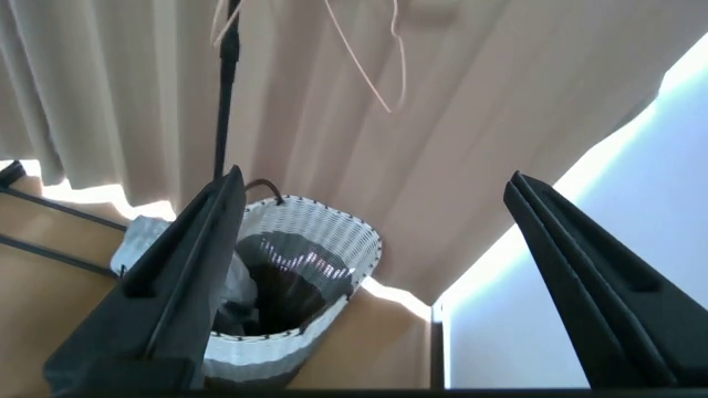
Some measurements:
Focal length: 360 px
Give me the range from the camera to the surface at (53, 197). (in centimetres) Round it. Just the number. 117
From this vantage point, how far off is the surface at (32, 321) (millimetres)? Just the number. 929
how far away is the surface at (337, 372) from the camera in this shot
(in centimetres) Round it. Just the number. 112
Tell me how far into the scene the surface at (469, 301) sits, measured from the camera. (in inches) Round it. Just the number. 46
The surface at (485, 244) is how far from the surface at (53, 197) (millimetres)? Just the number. 1401
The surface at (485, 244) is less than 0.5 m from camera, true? no
